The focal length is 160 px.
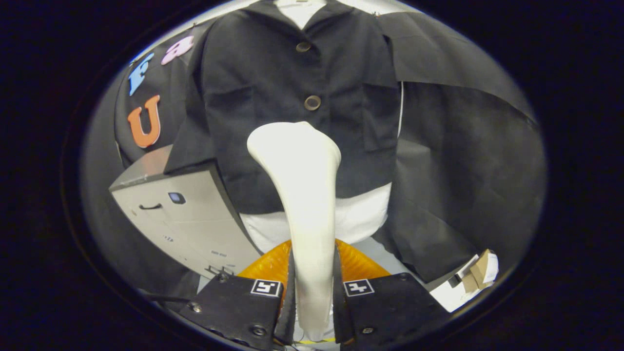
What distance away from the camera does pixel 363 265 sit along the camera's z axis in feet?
0.30

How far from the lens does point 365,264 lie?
0.298ft

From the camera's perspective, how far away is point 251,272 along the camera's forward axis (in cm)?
7.7

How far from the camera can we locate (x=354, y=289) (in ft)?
0.20

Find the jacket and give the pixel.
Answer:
[292,97]

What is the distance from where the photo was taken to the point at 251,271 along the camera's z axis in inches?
3.08

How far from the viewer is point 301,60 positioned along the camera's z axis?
18.3 cm

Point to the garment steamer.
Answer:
(304, 195)

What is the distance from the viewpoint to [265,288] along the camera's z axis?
5.9 centimetres
